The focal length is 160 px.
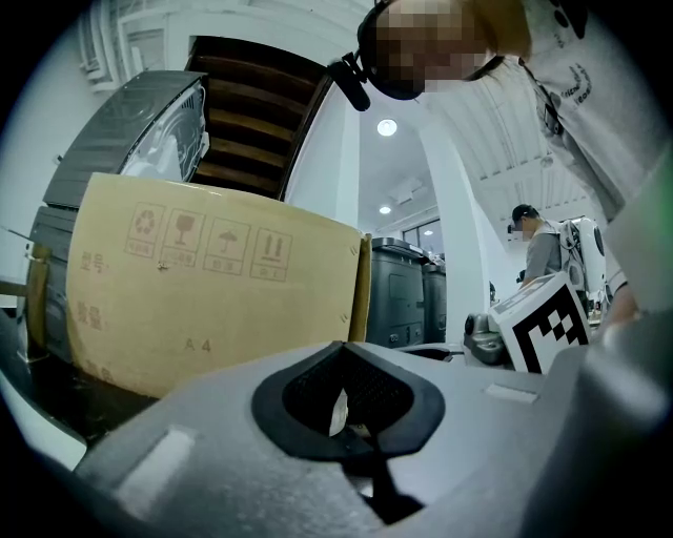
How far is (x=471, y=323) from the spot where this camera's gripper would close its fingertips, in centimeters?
11.6

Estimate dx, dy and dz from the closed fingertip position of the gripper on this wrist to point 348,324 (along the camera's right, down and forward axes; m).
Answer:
(0.009, 0.053, 0.169)

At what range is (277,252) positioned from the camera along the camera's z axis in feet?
0.690

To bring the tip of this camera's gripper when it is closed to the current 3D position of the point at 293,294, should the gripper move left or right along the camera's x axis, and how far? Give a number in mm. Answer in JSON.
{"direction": "left", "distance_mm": 74}

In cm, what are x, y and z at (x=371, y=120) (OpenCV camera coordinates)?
(80.8, -361.8, 305.5)

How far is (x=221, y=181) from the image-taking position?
1.301 m

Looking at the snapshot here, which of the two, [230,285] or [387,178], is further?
[387,178]

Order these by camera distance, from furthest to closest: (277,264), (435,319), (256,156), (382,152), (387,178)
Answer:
(387,178)
(382,152)
(256,156)
(435,319)
(277,264)

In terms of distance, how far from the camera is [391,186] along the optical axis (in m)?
5.387

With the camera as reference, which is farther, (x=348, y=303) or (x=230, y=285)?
(x=348, y=303)

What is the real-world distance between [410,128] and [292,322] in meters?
5.113

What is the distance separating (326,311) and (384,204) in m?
6.805

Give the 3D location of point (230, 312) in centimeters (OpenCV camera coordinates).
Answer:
(-13.9, 6.0, 17.6)

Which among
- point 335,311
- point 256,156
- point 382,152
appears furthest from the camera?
point 382,152

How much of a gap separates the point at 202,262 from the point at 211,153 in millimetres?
1756

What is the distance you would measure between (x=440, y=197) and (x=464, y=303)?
0.779 m

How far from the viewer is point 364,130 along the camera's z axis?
336.4 centimetres

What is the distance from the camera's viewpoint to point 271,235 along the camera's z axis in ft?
0.675

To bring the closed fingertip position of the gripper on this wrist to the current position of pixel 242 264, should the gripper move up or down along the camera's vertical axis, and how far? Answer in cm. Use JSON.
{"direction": "up", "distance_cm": 5.6}

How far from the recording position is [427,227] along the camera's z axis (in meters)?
6.114

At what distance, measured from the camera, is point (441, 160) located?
100.6 centimetres

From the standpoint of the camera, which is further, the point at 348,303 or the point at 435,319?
the point at 435,319

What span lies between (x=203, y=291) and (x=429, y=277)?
140.0 centimetres

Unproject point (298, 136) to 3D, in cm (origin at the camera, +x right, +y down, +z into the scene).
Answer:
(-37.0, -118.0, 117.3)

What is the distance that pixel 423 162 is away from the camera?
4129mm

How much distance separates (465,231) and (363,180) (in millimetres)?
5128

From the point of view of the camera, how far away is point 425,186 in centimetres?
505.4
